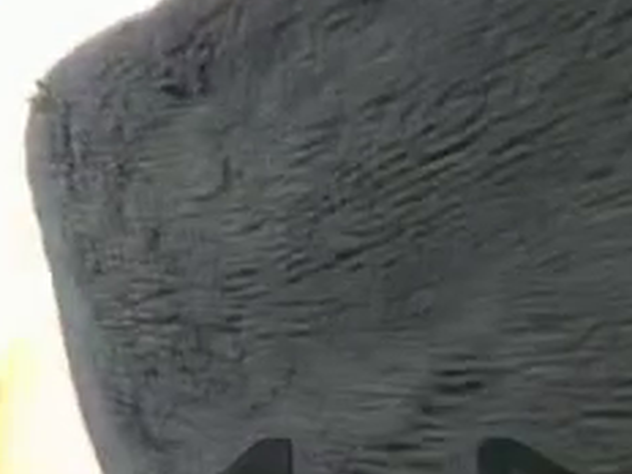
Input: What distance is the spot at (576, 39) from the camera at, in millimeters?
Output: ~162 millimeters
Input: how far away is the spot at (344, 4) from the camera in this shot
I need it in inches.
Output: ~7.2 inches
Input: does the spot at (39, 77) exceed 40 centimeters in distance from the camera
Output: No
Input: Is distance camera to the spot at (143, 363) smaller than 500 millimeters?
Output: Yes
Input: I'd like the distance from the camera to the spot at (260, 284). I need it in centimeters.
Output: ~18.8 centimeters
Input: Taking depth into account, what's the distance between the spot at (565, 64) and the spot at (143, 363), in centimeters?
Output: ~11.0 centimeters
